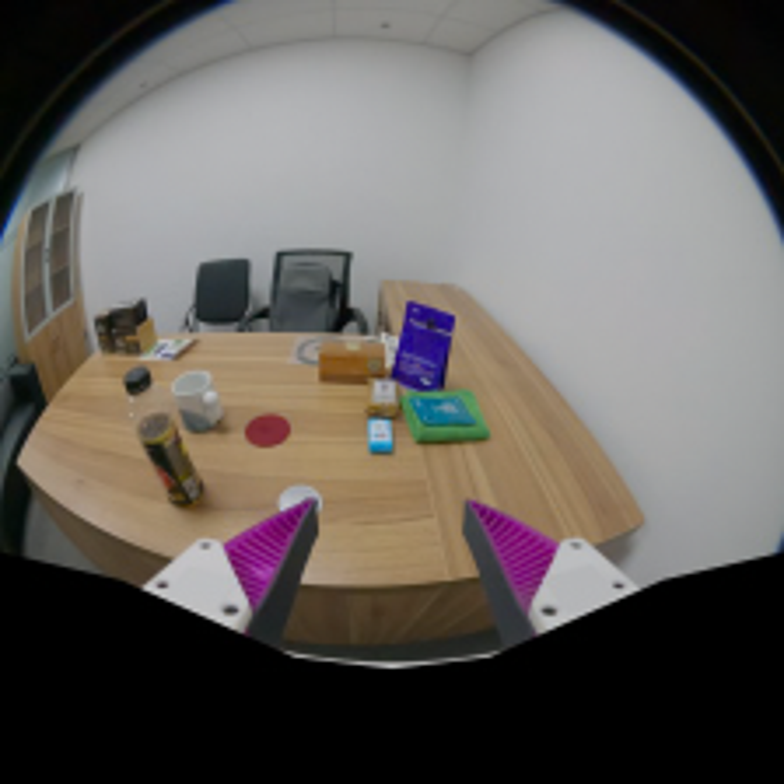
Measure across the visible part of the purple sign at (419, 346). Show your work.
Actual size ≈ 10.7 cm
Edge pixels: (402, 343), (446, 352)
Size in pixels = √((446 − 402)² + (352 − 343)²) = 45 px
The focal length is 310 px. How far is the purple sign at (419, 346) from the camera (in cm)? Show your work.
Distance from the camera = focal length × actual size / size in pixels = 310 × 10.7 / 45 = 73.7 cm
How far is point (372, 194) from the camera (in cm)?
155.3
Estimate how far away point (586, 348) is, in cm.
74.4
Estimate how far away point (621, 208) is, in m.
0.497
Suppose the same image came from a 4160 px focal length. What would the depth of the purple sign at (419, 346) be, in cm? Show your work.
Distance from the camera = focal length × actual size / size in pixels = 4160 × 10.7 / 45 = 989.2 cm
